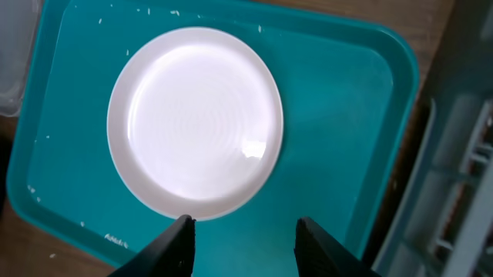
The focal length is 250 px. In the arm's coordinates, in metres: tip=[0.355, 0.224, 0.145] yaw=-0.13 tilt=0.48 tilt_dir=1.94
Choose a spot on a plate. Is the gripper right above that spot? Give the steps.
Plate: at (194, 123)
Spot straight below the gripper: (282, 172)
Error right in the image ≈ -0.087 m
Error up in the image ≈ 0.047 m
Image right, in the arm's axes = (cos(yaw), sin(yaw)) = (cos(-0.13), sin(-0.13)) = (0.992, -0.130)
Image up, in the arm's axes = (-sin(yaw), cos(yaw)) = (0.130, 0.992)
Move = error right · image right + error up · image up = -0.087 · (0.992, -0.130) + 0.047 · (0.130, 0.992) = (-0.080, 0.058) m
Goal = tip + move = (0.355, 0.224) + (-0.080, 0.058) = (0.275, 0.282) m
Distance to move = √((-0.080)² + 0.058²) = 0.099 m
Lined up (within 0.02 m)? 0.099 ≥ 0.02, so no
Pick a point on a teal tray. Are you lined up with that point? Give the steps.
Teal tray: at (340, 61)
Spot straight below the gripper: (282, 172)
Error right in the image ≈ 0.051 m
Error up in the image ≈ 0.102 m
Image right, in the arm's axes = (cos(yaw), sin(yaw)) = (cos(-0.13), sin(-0.13)) = (0.992, -0.130)
Image up, in the arm's axes = (-sin(yaw), cos(yaw)) = (0.130, 0.992)
Move = error right · image right + error up · image up = 0.051 · (0.992, -0.130) + 0.102 · (0.130, 0.992) = (0.064, 0.095) m
Goal = tip + move = (0.355, 0.224) + (0.064, 0.095) = (0.419, 0.319) m
Distance to move = √(0.064² + 0.095²) = 0.115 m
Lined up (within 0.02 m)? 0.115 ≥ 0.02, so no
